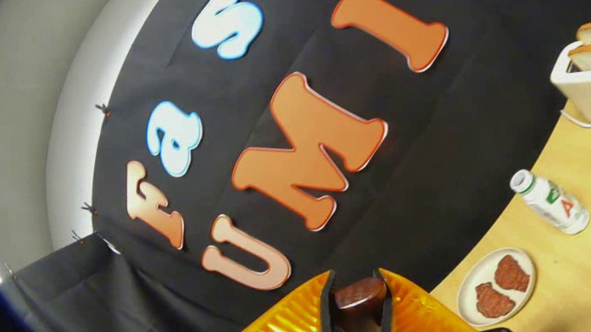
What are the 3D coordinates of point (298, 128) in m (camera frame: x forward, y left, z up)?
(0.691, -0.007, 0.108)

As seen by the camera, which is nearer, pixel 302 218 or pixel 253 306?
pixel 302 218

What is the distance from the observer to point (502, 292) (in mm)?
369

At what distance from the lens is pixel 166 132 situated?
820mm

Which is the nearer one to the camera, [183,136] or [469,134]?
[469,134]

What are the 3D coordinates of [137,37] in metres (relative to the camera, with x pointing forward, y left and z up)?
(0.788, 0.630, 0.516)

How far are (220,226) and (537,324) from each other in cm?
85.9

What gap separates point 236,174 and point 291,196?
0.172m

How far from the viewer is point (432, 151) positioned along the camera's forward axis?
24.57 inches

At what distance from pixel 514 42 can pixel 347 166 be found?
62.0cm

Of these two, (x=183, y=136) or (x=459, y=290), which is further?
(x=183, y=136)

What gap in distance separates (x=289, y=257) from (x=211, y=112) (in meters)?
0.535

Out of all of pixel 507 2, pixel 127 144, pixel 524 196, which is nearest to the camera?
pixel 524 196

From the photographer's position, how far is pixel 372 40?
597mm

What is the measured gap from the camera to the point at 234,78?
0.710 m

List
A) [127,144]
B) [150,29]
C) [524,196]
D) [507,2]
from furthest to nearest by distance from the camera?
[127,144], [150,29], [507,2], [524,196]

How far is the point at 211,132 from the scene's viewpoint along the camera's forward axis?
0.766 m

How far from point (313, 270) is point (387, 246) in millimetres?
246

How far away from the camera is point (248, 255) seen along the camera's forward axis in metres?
0.843

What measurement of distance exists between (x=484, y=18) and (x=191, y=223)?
3.750 feet

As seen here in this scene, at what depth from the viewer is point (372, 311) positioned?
0.104 metres

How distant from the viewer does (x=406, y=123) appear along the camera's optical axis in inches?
24.62

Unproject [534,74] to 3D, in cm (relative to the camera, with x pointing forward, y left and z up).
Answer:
(49.1, -64.3, 28.5)
